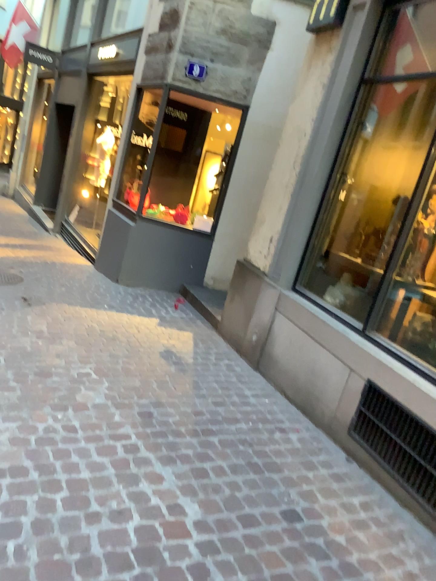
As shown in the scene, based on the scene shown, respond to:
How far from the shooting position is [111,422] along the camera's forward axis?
2447 mm

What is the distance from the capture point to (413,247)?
2746mm

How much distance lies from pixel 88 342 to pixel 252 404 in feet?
4.23

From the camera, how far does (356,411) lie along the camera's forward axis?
2.65 meters

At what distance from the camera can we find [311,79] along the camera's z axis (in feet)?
12.2

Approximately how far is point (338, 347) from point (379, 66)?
191 centimetres

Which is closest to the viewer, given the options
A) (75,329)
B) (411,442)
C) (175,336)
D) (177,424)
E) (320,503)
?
(320,503)

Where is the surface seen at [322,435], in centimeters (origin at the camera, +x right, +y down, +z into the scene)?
(61, 89, 283)

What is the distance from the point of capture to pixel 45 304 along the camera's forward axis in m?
4.27

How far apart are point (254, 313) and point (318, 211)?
95cm

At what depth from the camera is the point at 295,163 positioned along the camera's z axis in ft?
12.1

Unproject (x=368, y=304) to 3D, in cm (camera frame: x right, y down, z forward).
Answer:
(100, 13, 322)

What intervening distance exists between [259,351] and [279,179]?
1387mm

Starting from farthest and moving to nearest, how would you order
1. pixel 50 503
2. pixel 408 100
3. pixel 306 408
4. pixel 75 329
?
1. pixel 75 329
2. pixel 408 100
3. pixel 306 408
4. pixel 50 503

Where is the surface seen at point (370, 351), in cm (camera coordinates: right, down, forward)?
(84, 37, 267)

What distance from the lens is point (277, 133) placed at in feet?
13.5

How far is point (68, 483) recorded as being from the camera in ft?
6.30

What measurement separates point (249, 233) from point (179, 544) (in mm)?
2964

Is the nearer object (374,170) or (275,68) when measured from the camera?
(374,170)

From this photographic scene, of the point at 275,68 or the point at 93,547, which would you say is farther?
the point at 275,68

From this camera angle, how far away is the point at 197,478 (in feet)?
6.98

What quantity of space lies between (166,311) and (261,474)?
113 inches

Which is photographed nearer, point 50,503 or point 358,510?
point 50,503
